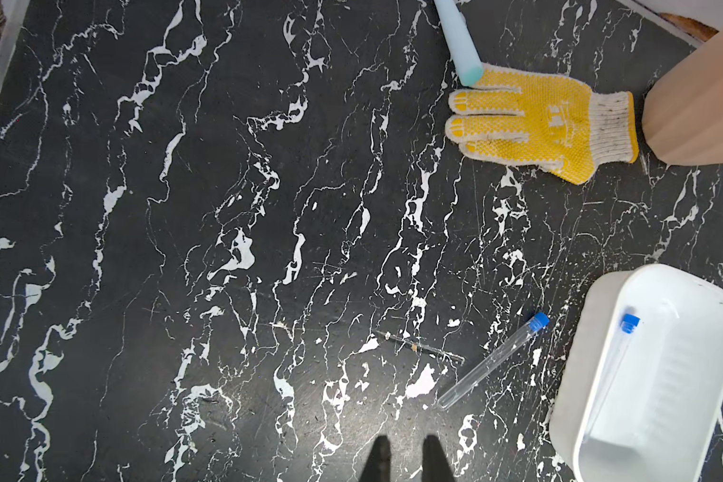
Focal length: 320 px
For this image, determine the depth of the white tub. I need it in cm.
39.8 centimeters

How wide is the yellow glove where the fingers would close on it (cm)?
10.4 centimeters

